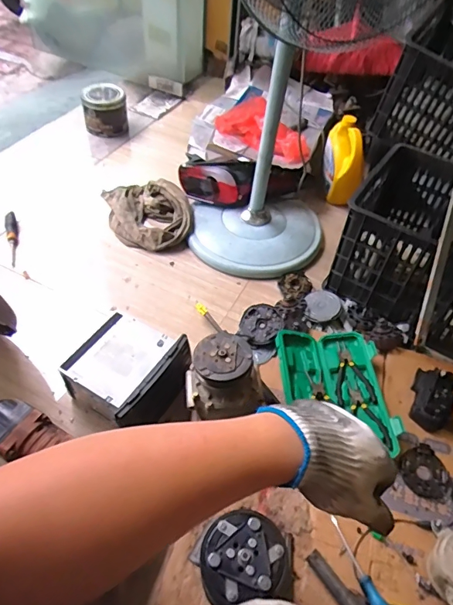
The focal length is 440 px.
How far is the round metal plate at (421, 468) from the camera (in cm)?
84.7
